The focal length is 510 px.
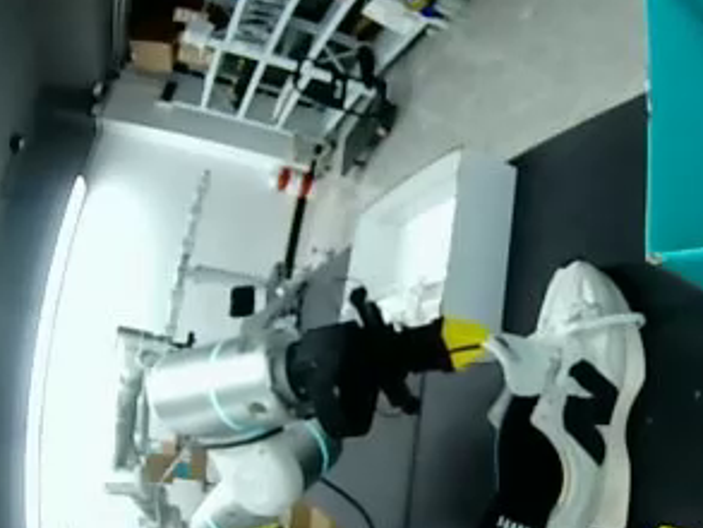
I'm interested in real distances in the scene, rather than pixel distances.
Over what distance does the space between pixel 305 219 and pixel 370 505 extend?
185.84 inches

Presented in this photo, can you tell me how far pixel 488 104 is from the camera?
251.3 cm

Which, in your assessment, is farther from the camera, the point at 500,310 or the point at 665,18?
the point at 500,310

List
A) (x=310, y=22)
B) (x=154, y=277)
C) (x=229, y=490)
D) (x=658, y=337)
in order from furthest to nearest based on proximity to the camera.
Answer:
(x=154, y=277) > (x=310, y=22) > (x=229, y=490) > (x=658, y=337)

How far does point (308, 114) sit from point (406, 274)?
15.696ft

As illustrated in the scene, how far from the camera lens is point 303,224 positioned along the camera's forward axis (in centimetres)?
551.8

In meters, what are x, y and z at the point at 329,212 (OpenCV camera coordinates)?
(-0.208, -0.477, 4.699)

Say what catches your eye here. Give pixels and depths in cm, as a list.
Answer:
- shoe (579, 406): 40.2 cm

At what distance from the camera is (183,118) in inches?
201.25

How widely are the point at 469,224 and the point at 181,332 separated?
4522 mm

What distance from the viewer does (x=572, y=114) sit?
1847 mm

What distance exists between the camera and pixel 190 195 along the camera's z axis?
5094 mm

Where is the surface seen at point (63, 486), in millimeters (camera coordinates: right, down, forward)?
(-2922, 1893, 4021)

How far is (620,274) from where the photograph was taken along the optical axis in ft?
1.597

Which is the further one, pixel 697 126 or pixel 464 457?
pixel 464 457

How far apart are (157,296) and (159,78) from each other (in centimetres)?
236.1

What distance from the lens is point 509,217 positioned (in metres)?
0.702

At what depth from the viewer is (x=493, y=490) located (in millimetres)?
589
